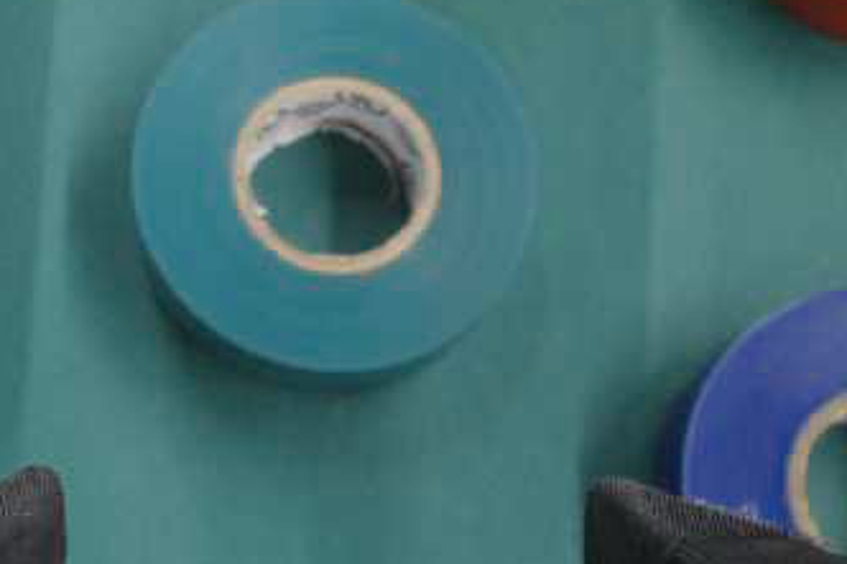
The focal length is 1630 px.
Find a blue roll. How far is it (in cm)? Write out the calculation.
Pixel: (294, 65)
Edges: (155, 83), (509, 282)
Size in pixels = √((509 − 155)² + (282 − 83)²) = 406 px
Real size ≈ 7.2 cm
Distance from the camera = focal length × real size ÷ size in pixels = 1630 × 7.2 ÷ 406 = 28.9 cm
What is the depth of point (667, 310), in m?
0.307
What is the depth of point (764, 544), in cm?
13.3
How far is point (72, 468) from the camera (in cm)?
29.1
